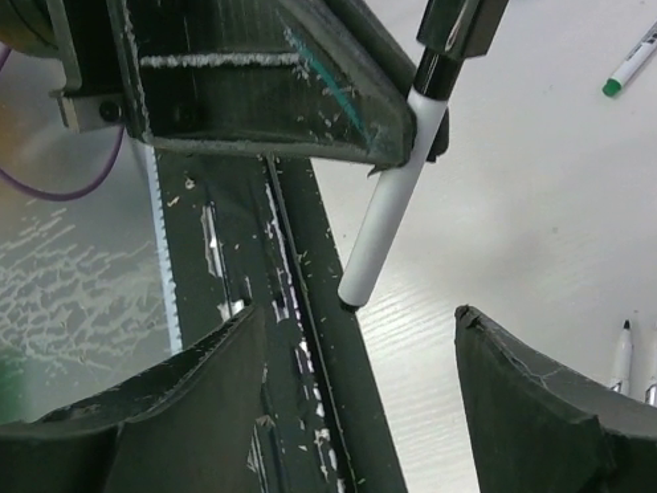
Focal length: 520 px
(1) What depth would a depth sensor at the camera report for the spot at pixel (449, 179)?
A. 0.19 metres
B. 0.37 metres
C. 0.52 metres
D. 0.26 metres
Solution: B
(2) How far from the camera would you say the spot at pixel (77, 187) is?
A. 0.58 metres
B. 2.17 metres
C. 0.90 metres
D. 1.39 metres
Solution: A
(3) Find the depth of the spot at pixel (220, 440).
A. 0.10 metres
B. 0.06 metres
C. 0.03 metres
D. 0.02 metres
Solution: A
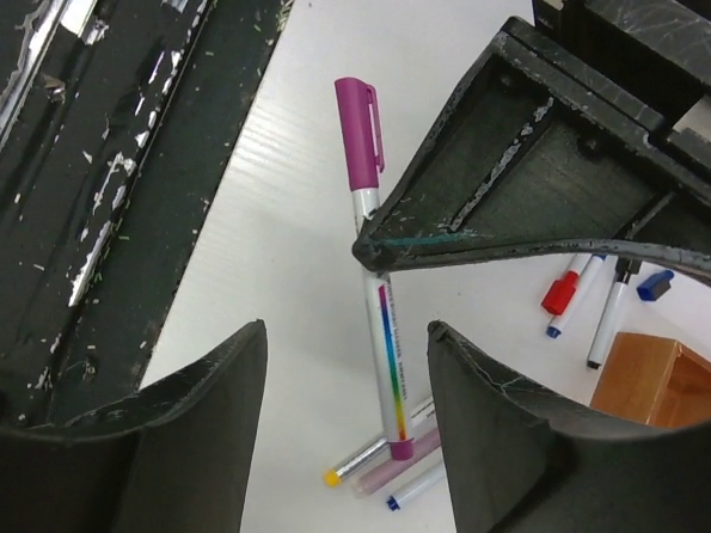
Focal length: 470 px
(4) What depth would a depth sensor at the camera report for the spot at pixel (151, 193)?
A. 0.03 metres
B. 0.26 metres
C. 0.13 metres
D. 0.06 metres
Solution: B
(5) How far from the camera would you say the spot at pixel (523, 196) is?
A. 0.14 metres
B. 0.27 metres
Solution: A
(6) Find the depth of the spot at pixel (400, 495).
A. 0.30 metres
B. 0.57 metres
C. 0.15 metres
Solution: A
